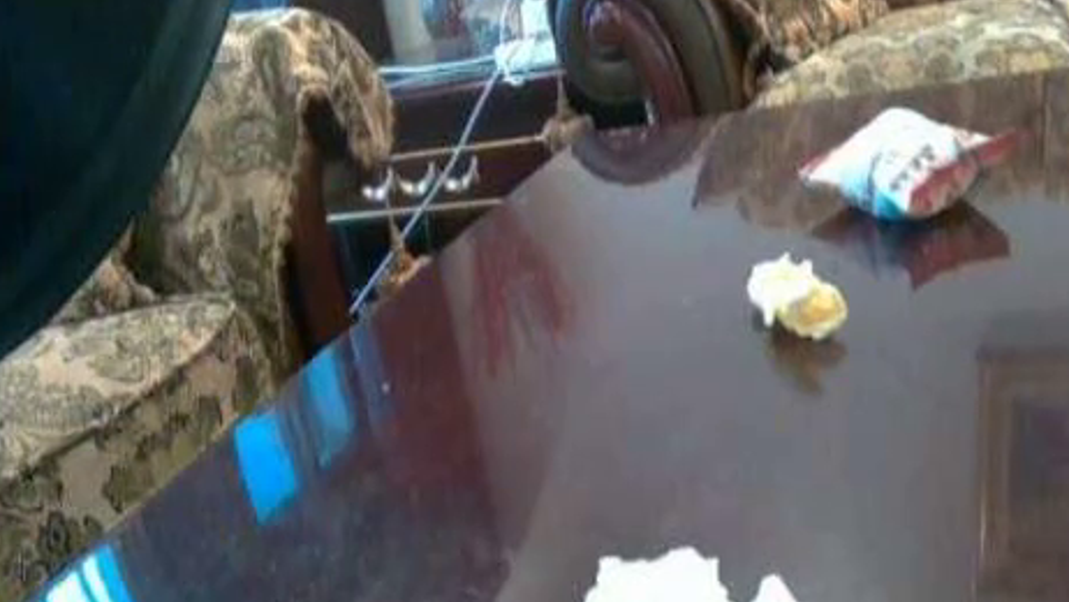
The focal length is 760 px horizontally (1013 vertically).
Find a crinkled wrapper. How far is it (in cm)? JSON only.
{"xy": [903, 158], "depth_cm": 46.9}
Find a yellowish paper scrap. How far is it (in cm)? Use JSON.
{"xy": [797, 297], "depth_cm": 37.0}
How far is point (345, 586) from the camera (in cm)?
27.5
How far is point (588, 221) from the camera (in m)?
0.61
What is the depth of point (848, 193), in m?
0.50
